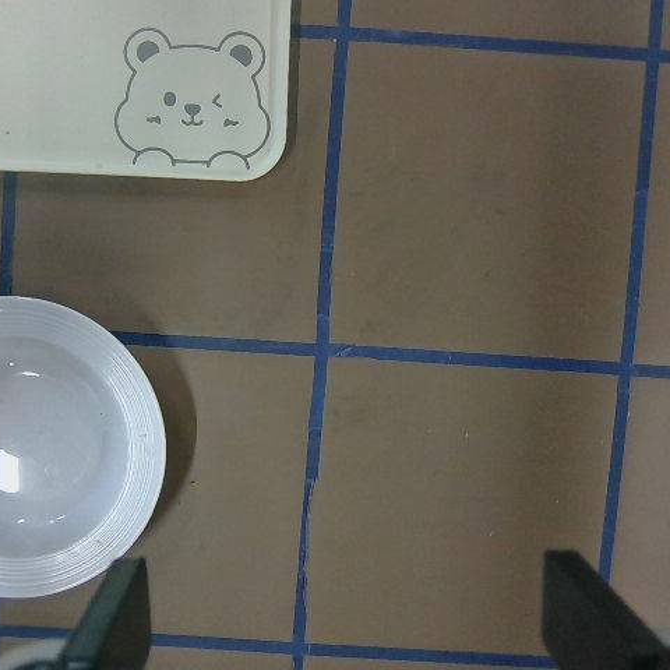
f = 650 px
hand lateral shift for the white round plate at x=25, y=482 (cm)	22 left
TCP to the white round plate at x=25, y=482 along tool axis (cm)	34
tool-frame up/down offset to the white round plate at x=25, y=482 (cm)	9 down
